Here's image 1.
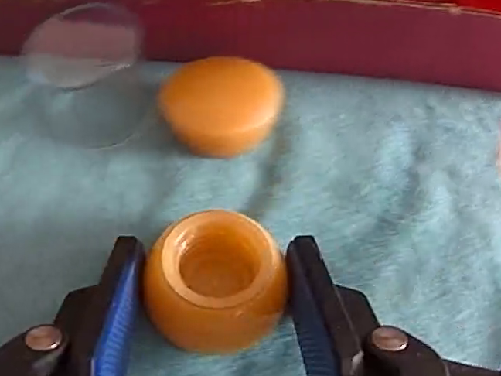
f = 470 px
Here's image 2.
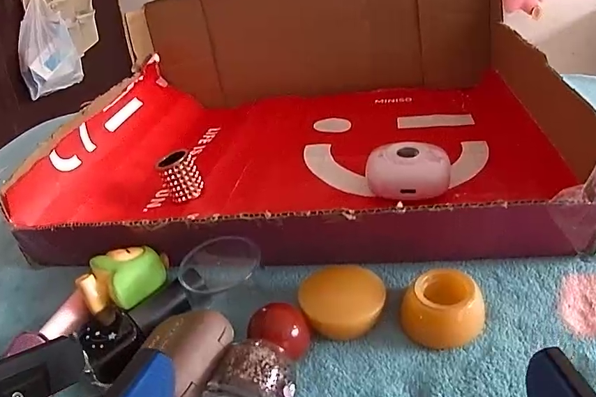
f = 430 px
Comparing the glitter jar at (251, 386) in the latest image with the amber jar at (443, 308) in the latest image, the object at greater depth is the amber jar.
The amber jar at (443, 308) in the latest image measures 0.036m across.
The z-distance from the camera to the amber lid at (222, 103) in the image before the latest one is 0.146m.
